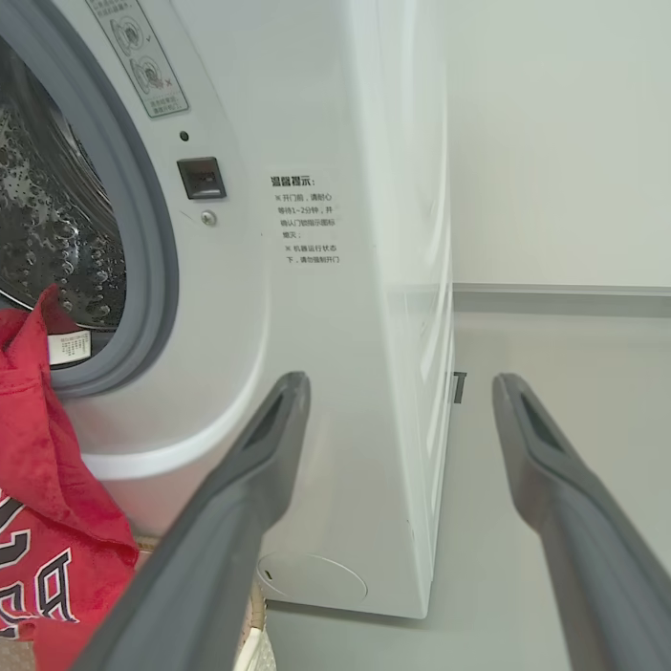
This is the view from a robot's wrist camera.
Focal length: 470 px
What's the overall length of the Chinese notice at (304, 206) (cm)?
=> Approx. 4.7 cm
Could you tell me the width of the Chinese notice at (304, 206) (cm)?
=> Approx. 3.3 cm
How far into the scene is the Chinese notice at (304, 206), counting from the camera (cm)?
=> Approx. 22.0 cm
